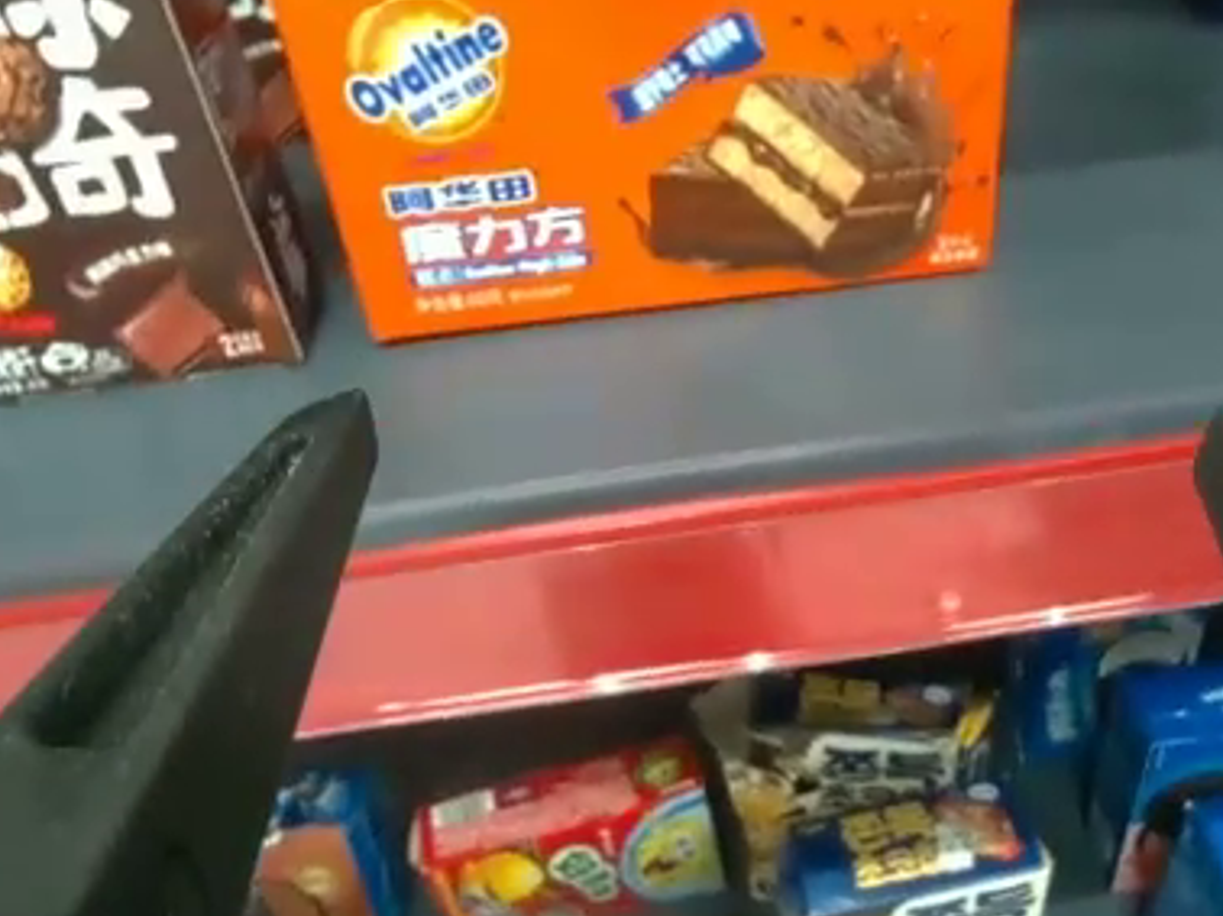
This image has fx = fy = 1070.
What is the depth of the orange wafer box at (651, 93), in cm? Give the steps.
True size ~ 17.0 cm
Edges: (313, 131), (1007, 54)
Size in pixels = sqrt((1007 - 313)**2 + (131 - 54)**2) = 698 px
Distance = focal length * true size / size in pixels = 1070 * 17.0 / 698 = 26.1 cm
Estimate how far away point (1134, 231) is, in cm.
31.6
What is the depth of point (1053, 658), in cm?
60.0
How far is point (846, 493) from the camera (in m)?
0.235
